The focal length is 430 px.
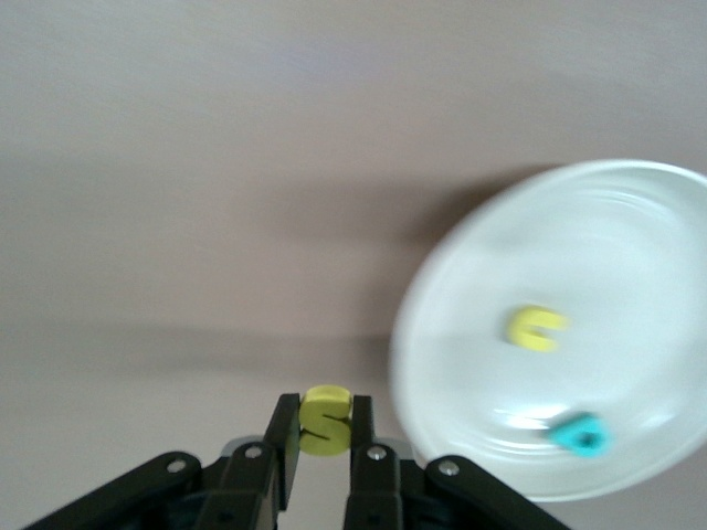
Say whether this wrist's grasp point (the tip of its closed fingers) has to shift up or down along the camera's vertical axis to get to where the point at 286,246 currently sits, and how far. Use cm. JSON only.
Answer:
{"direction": "up", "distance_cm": 7.0}

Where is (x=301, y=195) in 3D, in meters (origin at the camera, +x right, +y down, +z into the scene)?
(-0.027, -0.034, 0.208)

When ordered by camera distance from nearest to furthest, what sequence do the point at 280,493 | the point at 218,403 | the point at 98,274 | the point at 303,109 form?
the point at 280,493
the point at 303,109
the point at 98,274
the point at 218,403

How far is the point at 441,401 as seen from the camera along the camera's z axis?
23.9 cm

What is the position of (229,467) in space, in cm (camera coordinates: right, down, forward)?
(-3.3, 5.2, 11.0)

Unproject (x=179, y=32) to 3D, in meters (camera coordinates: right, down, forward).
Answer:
(-0.076, -0.101, 0.182)

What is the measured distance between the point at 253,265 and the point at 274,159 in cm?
5.5

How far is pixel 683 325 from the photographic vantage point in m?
0.238

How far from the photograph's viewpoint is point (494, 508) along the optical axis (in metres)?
0.094

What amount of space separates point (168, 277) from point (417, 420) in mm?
150

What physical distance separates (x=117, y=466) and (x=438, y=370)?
20.2 centimetres

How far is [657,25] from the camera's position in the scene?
191 millimetres

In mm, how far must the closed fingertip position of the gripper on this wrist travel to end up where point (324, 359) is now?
76

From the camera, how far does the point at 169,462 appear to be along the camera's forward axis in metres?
0.108

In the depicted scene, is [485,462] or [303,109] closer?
[303,109]

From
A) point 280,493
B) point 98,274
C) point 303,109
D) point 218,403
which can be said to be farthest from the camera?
point 218,403

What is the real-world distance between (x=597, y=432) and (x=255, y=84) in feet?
0.882

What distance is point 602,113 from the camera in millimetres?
203

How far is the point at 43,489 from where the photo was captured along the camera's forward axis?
0.259m

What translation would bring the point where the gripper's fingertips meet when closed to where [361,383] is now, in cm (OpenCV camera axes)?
(1.4, 0.8, 8.2)

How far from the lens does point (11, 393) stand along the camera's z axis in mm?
236

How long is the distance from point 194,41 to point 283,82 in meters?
0.041

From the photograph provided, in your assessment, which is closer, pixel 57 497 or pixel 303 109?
pixel 303 109

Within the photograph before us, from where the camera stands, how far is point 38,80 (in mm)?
185

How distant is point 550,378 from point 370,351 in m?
0.106

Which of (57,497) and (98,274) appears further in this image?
(57,497)

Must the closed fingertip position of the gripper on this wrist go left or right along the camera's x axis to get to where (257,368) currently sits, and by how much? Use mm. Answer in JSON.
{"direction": "left", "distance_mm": 44}
